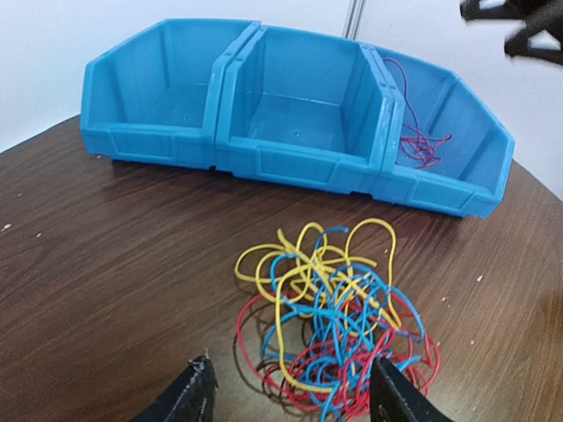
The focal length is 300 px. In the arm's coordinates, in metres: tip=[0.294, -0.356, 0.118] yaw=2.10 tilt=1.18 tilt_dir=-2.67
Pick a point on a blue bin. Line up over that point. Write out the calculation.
Blue bin: at (151, 98)
Spot straight below the gripper: (269, 406)
Gap right in the picture ≈ -0.189 m
Gap up in the picture ≈ 0.349 m
Picture right, in the arm's axes = (cos(yaw), sin(yaw)) = (cos(2.10), sin(2.10)) = (-0.505, 0.863)
Picture up, in the arm's axes = (-sin(yaw), cos(yaw)) = (-0.863, -0.505)
Move = gap right * picture right + gap up * picture up = -0.189 * (-0.505, 0.863) + 0.349 * (-0.863, -0.505) = (-0.206, -0.339) m
Goal = tip + move = (0.294, -0.356) + (-0.206, -0.339) = (0.088, -0.695) m
Length of the move = sqrt((-0.206)^2 + (-0.339)^2) = 0.397 m
Lined up before the move (within 0.02 m)? 0.397 >= 0.02, so no
